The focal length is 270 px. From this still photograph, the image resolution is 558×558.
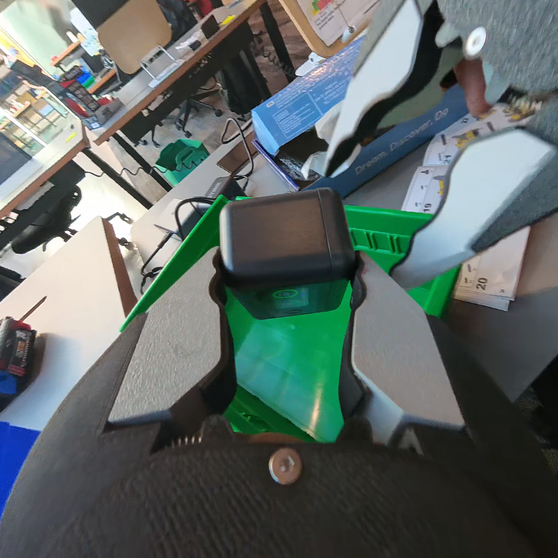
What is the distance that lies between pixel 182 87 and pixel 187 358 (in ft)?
6.220

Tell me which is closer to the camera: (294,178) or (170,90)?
(294,178)

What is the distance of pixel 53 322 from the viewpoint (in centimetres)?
47.0

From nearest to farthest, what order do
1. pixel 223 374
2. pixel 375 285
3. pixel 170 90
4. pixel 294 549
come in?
pixel 294 549, pixel 223 374, pixel 375 285, pixel 170 90

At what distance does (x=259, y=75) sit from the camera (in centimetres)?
195.3

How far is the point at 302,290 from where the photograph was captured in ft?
0.415

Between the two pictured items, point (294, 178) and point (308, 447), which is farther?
point (294, 178)

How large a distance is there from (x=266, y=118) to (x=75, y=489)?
346 millimetres

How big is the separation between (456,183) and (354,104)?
7.5cm

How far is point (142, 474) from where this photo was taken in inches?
1.97

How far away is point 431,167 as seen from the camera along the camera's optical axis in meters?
0.345

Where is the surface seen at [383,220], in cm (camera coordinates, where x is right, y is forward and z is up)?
(9.4, 23.6, 5.3)

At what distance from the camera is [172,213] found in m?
0.559

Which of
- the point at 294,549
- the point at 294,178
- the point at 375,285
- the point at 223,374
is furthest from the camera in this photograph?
the point at 294,178

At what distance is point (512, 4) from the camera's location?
0.073m

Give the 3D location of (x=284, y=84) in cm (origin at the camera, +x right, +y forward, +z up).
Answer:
(5.3, 245.8, 178.6)

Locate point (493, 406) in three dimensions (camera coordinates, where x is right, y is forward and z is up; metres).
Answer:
(0.050, 0.062, -0.030)

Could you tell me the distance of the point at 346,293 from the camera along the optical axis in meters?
0.319

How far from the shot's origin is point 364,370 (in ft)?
0.234

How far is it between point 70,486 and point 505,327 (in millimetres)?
301

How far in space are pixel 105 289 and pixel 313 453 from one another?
0.483m

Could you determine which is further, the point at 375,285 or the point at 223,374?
the point at 375,285

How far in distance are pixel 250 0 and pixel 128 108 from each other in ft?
2.972
